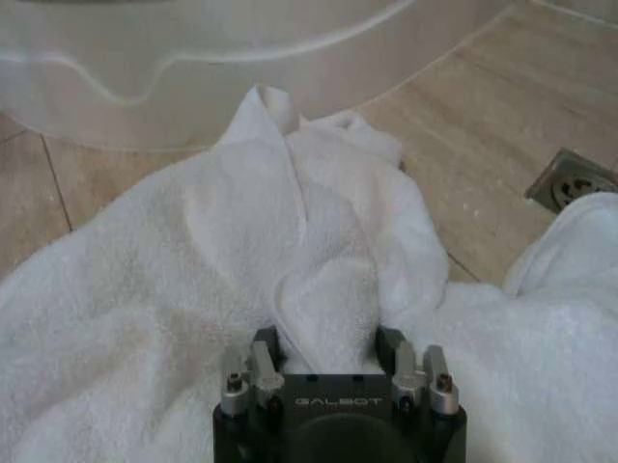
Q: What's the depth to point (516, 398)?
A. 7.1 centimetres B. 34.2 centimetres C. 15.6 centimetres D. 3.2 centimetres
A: C.
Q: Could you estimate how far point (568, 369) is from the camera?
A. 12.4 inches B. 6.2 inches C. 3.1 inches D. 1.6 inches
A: B.
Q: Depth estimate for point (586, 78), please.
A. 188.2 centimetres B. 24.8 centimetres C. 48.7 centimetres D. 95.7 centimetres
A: C.
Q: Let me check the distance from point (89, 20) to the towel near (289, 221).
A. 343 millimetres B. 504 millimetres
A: A.
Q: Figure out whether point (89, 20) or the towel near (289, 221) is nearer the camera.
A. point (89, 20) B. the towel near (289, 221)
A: B.
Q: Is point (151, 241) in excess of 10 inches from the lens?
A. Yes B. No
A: B.
